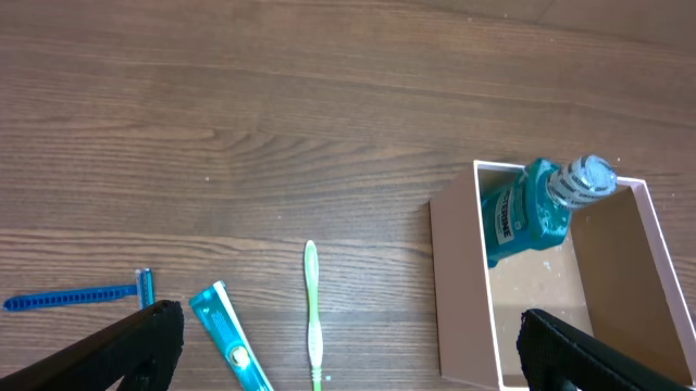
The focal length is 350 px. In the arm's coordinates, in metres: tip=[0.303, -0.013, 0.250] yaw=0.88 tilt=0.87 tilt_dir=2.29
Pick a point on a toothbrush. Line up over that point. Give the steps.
Toothbrush: pixel (315, 342)
Where the gripper would land: (293, 338)
Offset right in the picture ~ 0.020 m
Offset up in the picture ~ -0.003 m
Picture right, in the arm's axes = (cos(yaw), sin(yaw)) = (cos(0.88), sin(0.88)) = (0.637, 0.771)
Picture up, in the arm's axes = (-sin(yaw), cos(yaw)) = (-0.771, 0.637)
Move = offset right * picture right + offset up * picture up = 0.020 * (0.637, 0.771) + (-0.003) * (-0.771, 0.637) = (0.015, 0.014) m
Goal = tip + move = (0.303, -0.013) + (0.015, 0.014) = (0.318, 0.001) m
Length of the move = sqrt(0.015**2 + 0.014**2) = 0.021 m
Already lined up (within 0.02 m)? 0.021 >= 0.02, so no
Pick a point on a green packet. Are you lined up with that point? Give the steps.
Green packet: pixel (211, 305)
Where the gripper would land: (293, 338)
Offset right in the picture ~ -0.076 m
Offset up in the picture ~ 0.026 m
Picture right, in the arm's axes = (cos(yaw), sin(yaw)) = (cos(0.88), sin(0.88)) = (0.637, 0.771)
Picture up, in the arm's axes = (-sin(yaw), cos(yaw)) = (-0.771, 0.637)
Move = offset right * picture right + offset up * picture up = -0.076 * (0.637, 0.771) + 0.026 * (-0.771, 0.637) = (-0.068, -0.042) m
Goal = tip + move = (0.303, -0.013) + (-0.068, -0.042) = (0.235, -0.055) m
Length of the move = sqrt((-0.068)**2 + (-0.042)**2) = 0.080 m
Lined up (within 0.02 m)? 0.080 >= 0.02, so no
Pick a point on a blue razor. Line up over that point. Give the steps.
Blue razor: pixel (100, 293)
Where the gripper would land: (293, 338)
Offset right in the picture ~ -0.174 m
Offset up in the picture ~ 0.034 m
Picture right, in the arm's axes = (cos(yaw), sin(yaw)) = (cos(0.88), sin(0.88)) = (0.637, 0.771)
Picture up, in the arm's axes = (-sin(yaw), cos(yaw)) = (-0.771, 0.637)
Move = offset right * picture right + offset up * picture up = -0.174 * (0.637, 0.771) + 0.034 * (-0.771, 0.637) = (-0.137, -0.112) m
Goal = tip + move = (0.303, -0.013) + (-0.137, -0.112) = (0.166, -0.125) m
Length of the move = sqrt((-0.137)**2 + (-0.112)**2) = 0.177 m
Already lined up (within 0.02 m)? 0.177 >= 0.02, so no
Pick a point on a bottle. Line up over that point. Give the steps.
Bottle: pixel (527, 207)
Where the gripper would land: (293, 338)
Offset right in the picture ~ 0.173 m
Offset up in the picture ~ 0.098 m
Picture right, in the arm's axes = (cos(yaw), sin(yaw)) = (cos(0.88), sin(0.88)) = (0.637, 0.771)
Picture up, in the arm's axes = (-sin(yaw), cos(yaw)) = (-0.771, 0.637)
Move = offset right * picture right + offset up * picture up = 0.173 * (0.637, 0.771) + 0.098 * (-0.771, 0.637) = (0.035, 0.196) m
Goal = tip + move = (0.303, -0.013) + (0.035, 0.196) = (0.338, 0.183) m
Length of the move = sqrt(0.035**2 + 0.196**2) = 0.199 m
Already lined up (within 0.02 m)? 0.199 >= 0.02, so no
